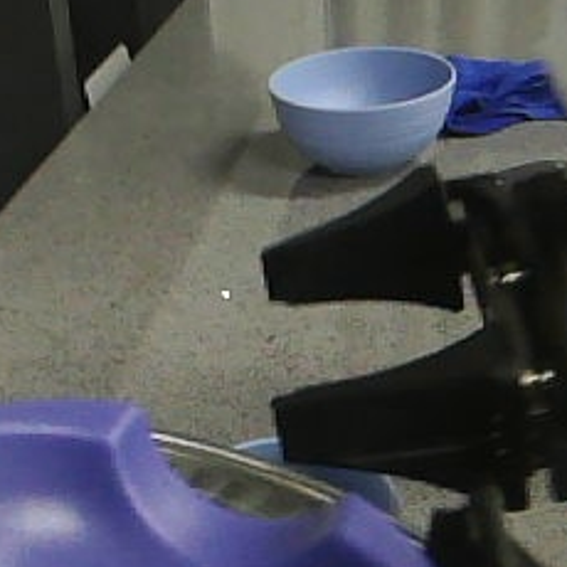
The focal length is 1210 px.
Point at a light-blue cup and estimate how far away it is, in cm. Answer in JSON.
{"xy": [363, 124], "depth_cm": 90.8}
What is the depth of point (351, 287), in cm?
43.4
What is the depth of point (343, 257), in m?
0.431
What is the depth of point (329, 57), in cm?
101.7
